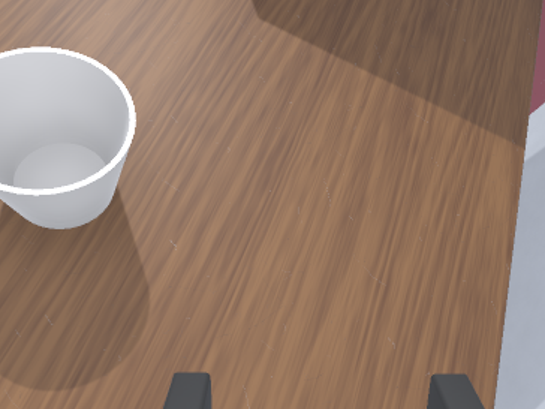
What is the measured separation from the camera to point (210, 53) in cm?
38.9

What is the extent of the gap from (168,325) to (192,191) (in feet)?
0.30

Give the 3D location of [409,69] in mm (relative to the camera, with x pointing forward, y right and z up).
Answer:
(437, 125, 123)

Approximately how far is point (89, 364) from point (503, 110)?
40.1cm

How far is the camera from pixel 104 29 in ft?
1.23

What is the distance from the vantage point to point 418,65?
1.451 ft

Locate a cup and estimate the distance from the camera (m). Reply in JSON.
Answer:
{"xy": [42, 132], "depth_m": 0.309}

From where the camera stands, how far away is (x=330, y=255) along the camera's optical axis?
33.9cm

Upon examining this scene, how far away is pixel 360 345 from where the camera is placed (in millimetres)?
317

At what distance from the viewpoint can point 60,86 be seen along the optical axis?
0.932ft

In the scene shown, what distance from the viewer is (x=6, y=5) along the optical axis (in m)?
0.36

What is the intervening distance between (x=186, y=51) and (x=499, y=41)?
319mm

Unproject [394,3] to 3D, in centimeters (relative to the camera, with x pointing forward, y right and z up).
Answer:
(47.1, 12.0, 19.7)

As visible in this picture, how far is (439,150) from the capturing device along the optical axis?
15.92 inches
